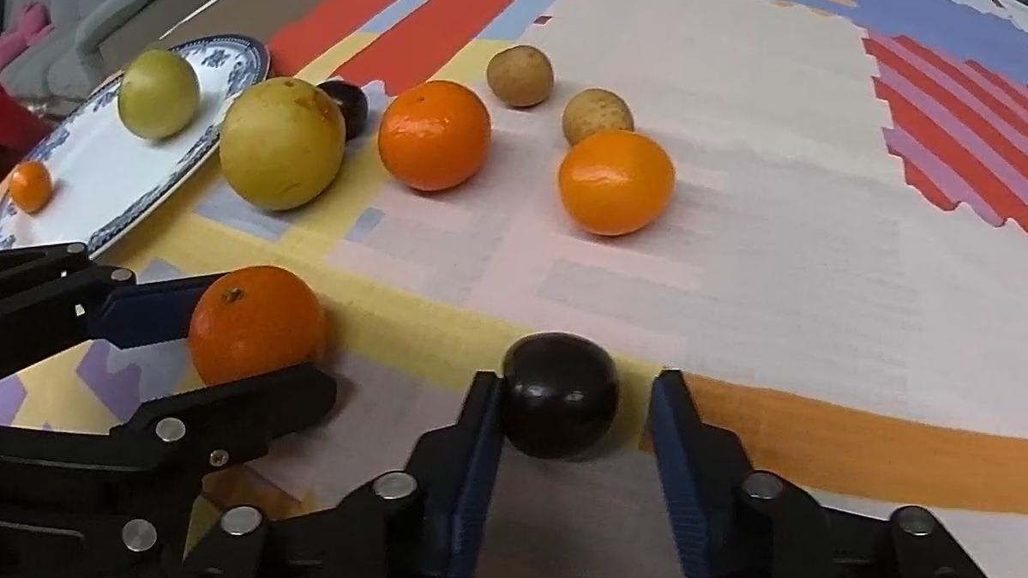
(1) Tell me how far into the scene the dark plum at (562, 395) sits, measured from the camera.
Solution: 10.9 cm.
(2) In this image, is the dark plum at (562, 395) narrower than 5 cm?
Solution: yes
